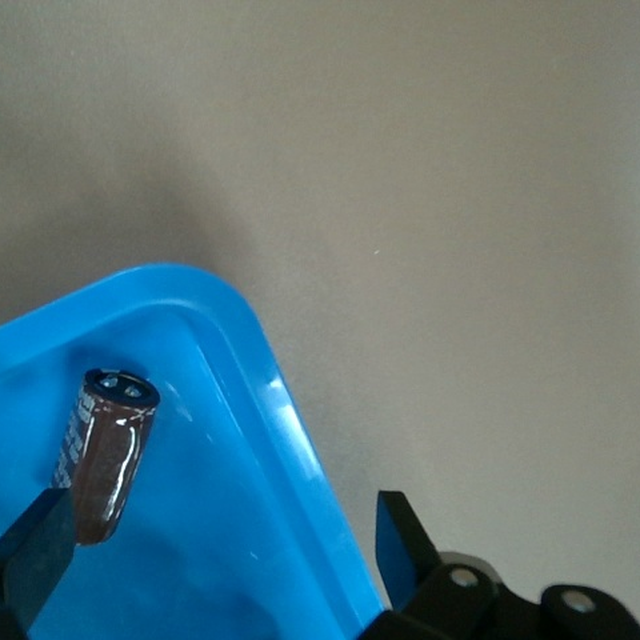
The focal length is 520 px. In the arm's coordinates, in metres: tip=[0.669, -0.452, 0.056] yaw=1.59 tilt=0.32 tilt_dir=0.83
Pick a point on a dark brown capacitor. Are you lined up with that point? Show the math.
Dark brown capacitor: at (114, 410)
Where the gripper would land: (198, 430)
Offset right in the picture ≈ -0.031 m
Offset up in the picture ≈ 0.029 m
Picture right, in the arm's axes = (cos(yaw), sin(yaw)) = (cos(1.59), sin(1.59)) = (-0.019, 1.000)
Picture up, in the arm's axes = (-sin(yaw), cos(yaw)) = (-1.000, -0.019)
Move = offset right · picture right + offset up · picture up = -0.031 · (-0.019, 1.000) + 0.029 · (-1.000, -0.019) = (-0.028, -0.032) m
Goal = tip + move = (0.669, -0.452) + (-0.028, -0.032) = (0.641, -0.484) m
Length of the move = √((-0.028)² + (-0.032)²) = 0.043 m
Lined up (within 0.02 m)? 0.043 ≥ 0.02, so no
